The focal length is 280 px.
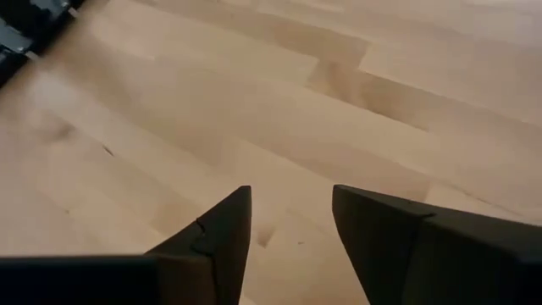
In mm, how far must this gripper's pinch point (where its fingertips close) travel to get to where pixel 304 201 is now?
180

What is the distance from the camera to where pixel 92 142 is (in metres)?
0.376

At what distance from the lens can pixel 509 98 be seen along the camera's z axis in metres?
0.282

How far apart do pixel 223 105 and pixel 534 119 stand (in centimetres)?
33.2

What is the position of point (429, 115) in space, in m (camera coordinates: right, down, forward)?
(0.171, -0.038, 0.292)

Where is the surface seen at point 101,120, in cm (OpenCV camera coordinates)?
(-24.0, -4.4, 38.9)

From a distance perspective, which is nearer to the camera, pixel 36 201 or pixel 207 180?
pixel 207 180

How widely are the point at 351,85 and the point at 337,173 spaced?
11.0 centimetres

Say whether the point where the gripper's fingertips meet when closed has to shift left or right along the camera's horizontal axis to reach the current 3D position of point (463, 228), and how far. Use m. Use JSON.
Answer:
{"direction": "right", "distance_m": 0.029}

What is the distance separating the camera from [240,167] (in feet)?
1.033

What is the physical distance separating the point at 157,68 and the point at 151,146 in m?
0.130

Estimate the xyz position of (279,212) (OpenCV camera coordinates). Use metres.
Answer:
(0.010, 0.063, 0.286)

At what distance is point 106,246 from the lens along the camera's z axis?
31.2cm

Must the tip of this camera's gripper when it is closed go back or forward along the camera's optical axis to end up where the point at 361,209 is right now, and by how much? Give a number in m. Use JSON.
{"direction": "back", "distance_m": 0.023}

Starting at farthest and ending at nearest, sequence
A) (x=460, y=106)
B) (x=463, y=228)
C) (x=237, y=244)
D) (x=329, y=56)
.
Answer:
(x=329, y=56)
(x=460, y=106)
(x=237, y=244)
(x=463, y=228)

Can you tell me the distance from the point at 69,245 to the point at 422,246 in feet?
1.266

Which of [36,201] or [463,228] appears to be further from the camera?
[36,201]

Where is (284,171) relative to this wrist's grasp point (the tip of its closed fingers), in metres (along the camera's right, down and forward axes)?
(0.005, 0.003, 0.193)

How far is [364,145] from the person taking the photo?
295 millimetres

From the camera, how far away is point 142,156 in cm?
35.0

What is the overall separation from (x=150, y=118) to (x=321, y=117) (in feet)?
0.746

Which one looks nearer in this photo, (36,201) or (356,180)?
(356,180)

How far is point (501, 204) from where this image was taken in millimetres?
246

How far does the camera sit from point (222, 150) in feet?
1.079

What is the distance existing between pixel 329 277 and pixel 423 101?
0.689ft

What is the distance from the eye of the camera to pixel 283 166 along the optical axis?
0.304m

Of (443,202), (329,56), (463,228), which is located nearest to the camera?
(463,228)
